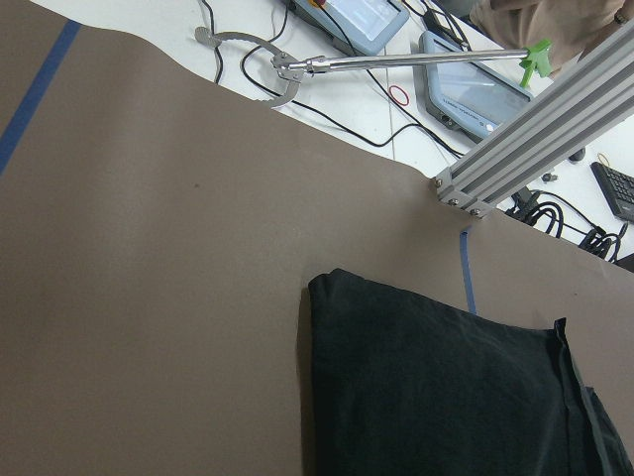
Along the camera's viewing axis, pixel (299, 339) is 13.0 inches out.
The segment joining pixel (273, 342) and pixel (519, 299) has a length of 11.6 inches.
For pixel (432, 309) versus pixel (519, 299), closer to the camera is pixel (432, 309).
